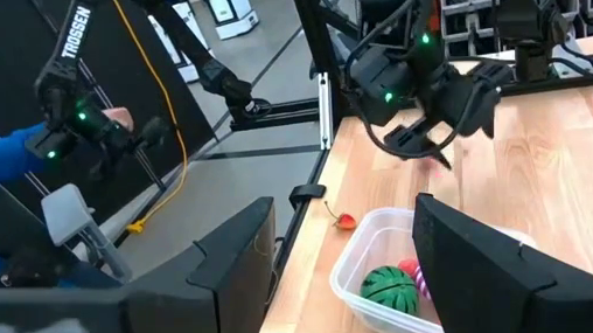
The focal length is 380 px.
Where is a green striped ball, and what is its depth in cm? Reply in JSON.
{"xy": [389, 286], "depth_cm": 36.9}
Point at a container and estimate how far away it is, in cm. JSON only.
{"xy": [381, 243], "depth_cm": 42.8}
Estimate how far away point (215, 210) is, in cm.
206.2
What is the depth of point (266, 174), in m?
2.198
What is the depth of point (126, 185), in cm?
231.2
